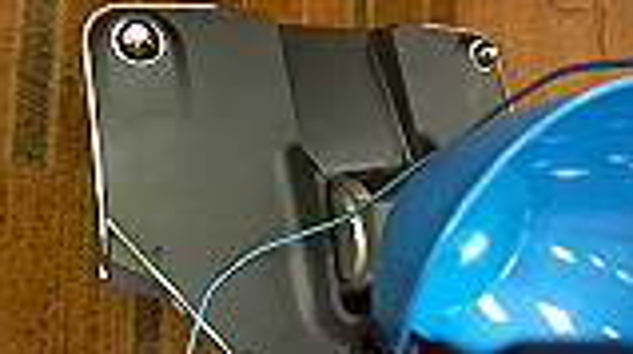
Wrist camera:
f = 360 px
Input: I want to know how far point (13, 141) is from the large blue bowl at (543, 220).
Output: I'd say 28.7 inches.
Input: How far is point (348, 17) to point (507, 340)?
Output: My estimate is 32.7 inches.
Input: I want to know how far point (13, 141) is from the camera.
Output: It's 23.0 inches away.
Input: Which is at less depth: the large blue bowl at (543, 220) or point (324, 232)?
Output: Going with the large blue bowl at (543, 220).
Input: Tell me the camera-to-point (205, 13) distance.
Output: It's about 17.5 inches away.
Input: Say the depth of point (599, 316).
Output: About 6.6 inches.
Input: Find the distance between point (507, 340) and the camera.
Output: 6.8 inches or so.
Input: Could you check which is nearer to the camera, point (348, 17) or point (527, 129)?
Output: Point (527, 129).
